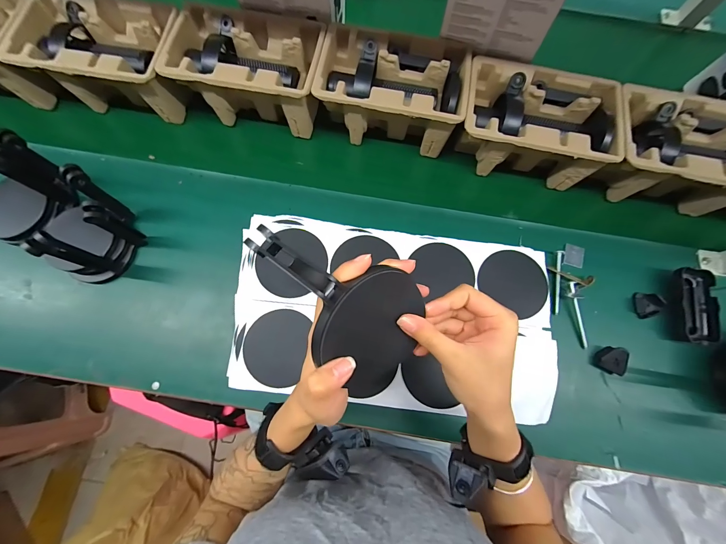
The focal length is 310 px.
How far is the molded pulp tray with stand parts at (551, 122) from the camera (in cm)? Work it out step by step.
Edges: (467, 113), (624, 142)
Actual span ≈ 25.6 cm
Apparent span = √((624 - 467)² + (142 - 113)²) = 160 px
Depth = focal length · actual span / apparent span = 310 · 25.6 / 160 = 49.6 cm
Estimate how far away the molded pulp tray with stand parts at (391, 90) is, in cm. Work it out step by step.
Edges: (314, 78), (467, 105)
Actual span ≈ 25.4 cm
Apparent span = √((467 - 314)² + (105 - 78)²) = 155 px
Depth = focal length · actual span / apparent span = 310 · 25.4 / 155 = 50.8 cm
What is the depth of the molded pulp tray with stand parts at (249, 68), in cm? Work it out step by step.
Edges: (158, 55), (313, 80)
Actual span ≈ 25.6 cm
Apparent span = √((313 - 158)² + (80 - 55)²) = 157 px
Depth = focal length · actual span / apparent span = 310 · 25.6 / 157 = 50.5 cm
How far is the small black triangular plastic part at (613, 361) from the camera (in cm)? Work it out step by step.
Edges: (591, 360), (628, 360)
Actual span ≈ 5.3 cm
Apparent span = 628 - 591 = 37 px
Depth = focal length · actual span / apparent span = 310 · 5.3 / 37 = 44.4 cm
